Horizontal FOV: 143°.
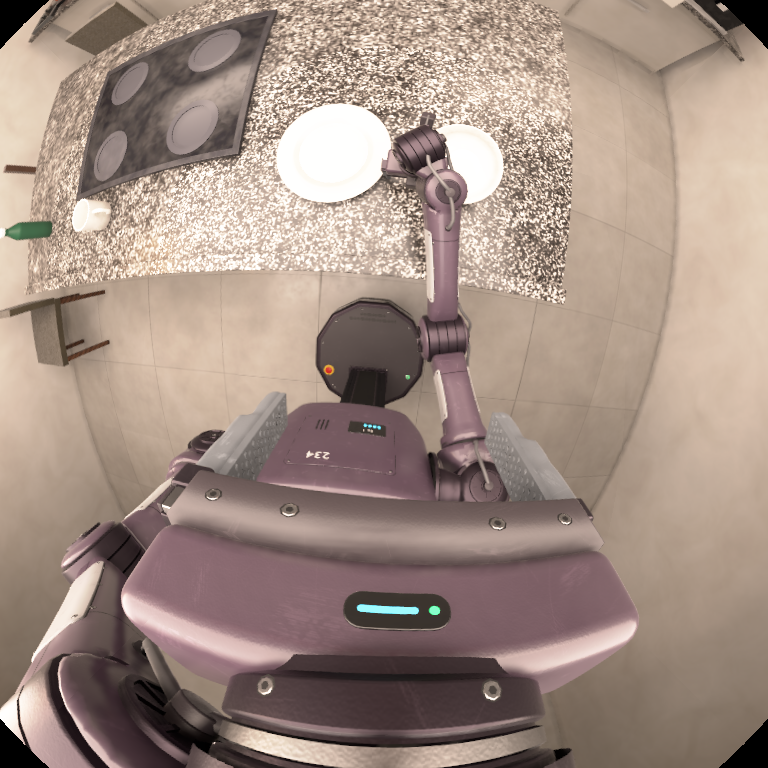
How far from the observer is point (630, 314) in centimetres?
153.6

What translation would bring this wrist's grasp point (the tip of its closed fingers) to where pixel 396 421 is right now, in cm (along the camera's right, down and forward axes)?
(2.1, 5.1, 41.1)

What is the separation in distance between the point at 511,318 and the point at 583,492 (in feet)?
5.405

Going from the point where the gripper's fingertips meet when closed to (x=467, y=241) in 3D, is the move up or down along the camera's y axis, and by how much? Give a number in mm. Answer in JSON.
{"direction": "up", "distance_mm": 339}

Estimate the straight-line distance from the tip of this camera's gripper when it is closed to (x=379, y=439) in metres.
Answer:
0.341

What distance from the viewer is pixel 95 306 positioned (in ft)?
5.043

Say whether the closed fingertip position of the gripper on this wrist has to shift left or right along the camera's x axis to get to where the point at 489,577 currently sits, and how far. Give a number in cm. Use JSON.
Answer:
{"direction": "right", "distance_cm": 1.9}

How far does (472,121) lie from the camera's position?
50.9 centimetres

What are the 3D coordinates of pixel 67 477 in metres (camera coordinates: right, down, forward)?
(-2.822, 0.834, 1.592)

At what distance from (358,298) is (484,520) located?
4.876ft

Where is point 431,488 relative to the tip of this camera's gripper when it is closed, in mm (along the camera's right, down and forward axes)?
(66, 132, 260)

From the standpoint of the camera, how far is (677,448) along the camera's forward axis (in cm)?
133.8

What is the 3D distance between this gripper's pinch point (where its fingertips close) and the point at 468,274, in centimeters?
56.2

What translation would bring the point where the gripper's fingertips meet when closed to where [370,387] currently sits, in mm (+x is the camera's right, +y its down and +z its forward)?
(-56, -5, 1063)

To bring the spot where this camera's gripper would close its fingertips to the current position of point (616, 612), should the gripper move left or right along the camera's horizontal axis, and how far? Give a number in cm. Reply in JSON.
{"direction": "right", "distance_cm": 4.5}

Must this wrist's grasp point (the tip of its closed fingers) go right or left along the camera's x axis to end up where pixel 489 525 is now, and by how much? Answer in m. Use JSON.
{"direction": "right", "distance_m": 0.023}

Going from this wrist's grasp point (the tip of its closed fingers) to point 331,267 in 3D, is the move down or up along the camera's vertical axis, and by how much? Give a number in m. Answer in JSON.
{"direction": "up", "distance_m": 0.271}

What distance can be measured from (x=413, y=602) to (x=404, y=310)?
1.502 meters

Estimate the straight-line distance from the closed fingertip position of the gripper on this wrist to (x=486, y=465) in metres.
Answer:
0.351

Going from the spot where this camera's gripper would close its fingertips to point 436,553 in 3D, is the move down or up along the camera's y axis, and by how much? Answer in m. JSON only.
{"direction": "down", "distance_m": 0.017}
